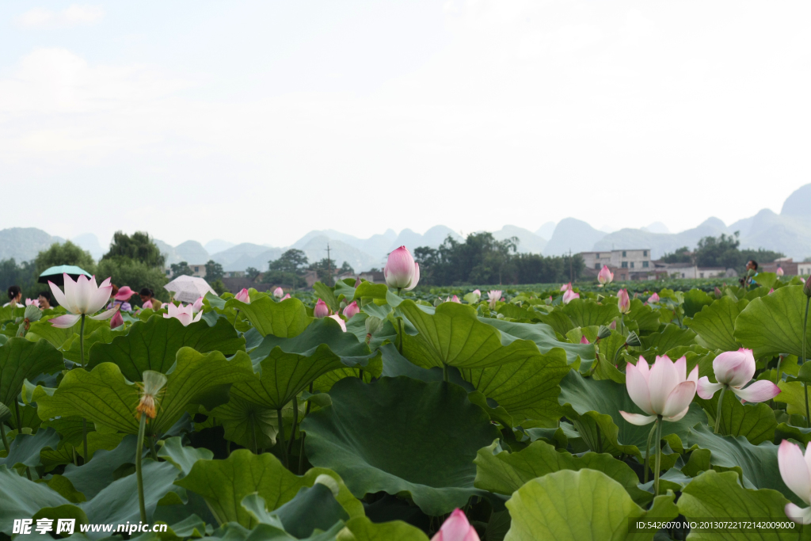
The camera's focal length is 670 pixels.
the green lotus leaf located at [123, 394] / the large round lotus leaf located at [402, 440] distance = 0.72 m.
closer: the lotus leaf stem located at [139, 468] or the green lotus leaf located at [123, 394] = The lotus leaf stem.
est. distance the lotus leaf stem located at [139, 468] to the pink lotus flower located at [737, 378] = 1.58 m.
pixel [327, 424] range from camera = 1.73 m.
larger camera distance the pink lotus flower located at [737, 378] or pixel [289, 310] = Pixel [289, 310].
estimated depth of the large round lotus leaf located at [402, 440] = 1.78 m.
